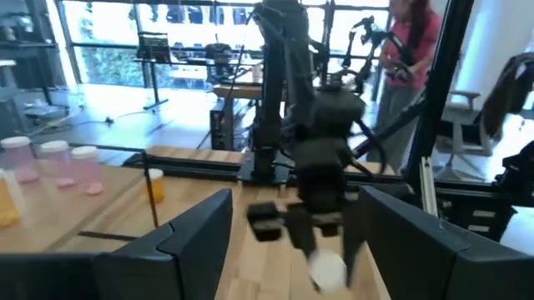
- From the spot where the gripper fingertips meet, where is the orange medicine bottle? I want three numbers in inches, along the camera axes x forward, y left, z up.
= (7.1, 11.4, -2.0)
